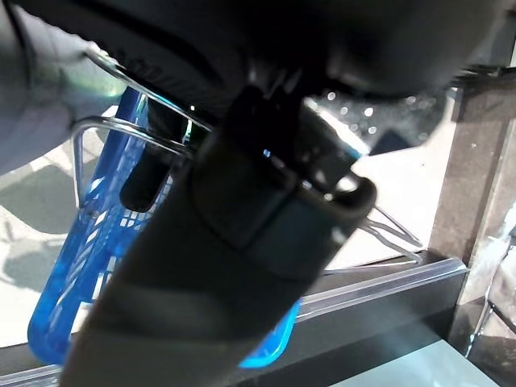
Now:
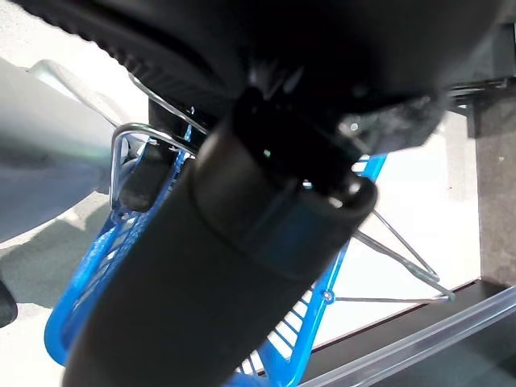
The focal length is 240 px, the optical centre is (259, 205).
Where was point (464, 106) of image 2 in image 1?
[456, 89]
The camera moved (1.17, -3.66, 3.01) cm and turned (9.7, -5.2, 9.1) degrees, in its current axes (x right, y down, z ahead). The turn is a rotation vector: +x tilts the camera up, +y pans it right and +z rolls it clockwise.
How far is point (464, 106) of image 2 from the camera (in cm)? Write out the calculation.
In image 1: (456, 89)
Lens distortion: small
Without the rotation = (456, 89) rotated by (-9.7, 5.2, -9.1) degrees = (459, 98)
Parallax in y = 98 − 106 = -8 px, too small to triangulate
Depth by eye ≈ 66.3 cm
